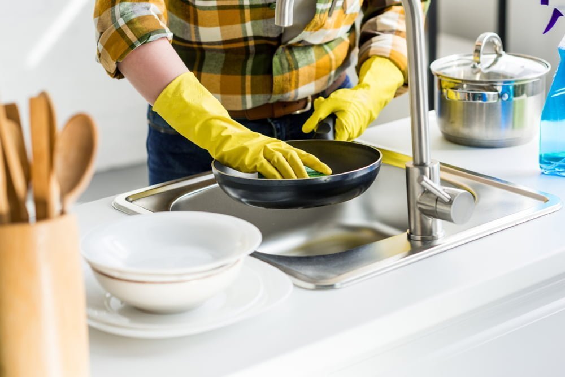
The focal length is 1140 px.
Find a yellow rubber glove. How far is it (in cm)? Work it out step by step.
Pixel: (229, 133)
Edge pixels: (160, 94), (331, 172)
Apparent size = sqrt((331 - 160)^2 + (172 - 94)^2) = 188 px
Actual size: about 30.0 cm
Depth = focal length * actual size / apparent size = 1140 * 30.0 / 188 = 181.9 cm
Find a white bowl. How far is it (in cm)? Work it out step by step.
Pixel: (169, 245)
Edge pixels: (83, 253), (261, 238)
Apparent size = sqrt((261 - 83)^2 + (253 - 238)^2) = 179 px
Actual size: about 22.0 cm
Depth = focal length * actual size / apparent size = 1140 * 22.0 / 179 = 140.1 cm
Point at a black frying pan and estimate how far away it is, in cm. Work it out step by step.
Pixel: (308, 190)
Edge pixels: (225, 191), (379, 161)
Apparent size = sqrt((379 - 225)^2 + (191 - 161)^2) = 157 px
Actual size: about 23.0 cm
Depth = focal length * actual size / apparent size = 1140 * 23.0 / 157 = 167.0 cm
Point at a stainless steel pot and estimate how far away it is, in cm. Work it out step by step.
Pixel: (490, 95)
Edge pixels: (435, 99), (544, 91)
Apparent size = sqrt((544 - 435)^2 + (99 - 91)^2) = 109 px
Actual size: about 18.9 cm
Depth = focal length * actual size / apparent size = 1140 * 18.9 / 109 = 197.7 cm
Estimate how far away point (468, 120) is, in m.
1.99
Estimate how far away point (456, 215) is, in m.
1.54
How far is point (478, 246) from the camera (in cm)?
154.8
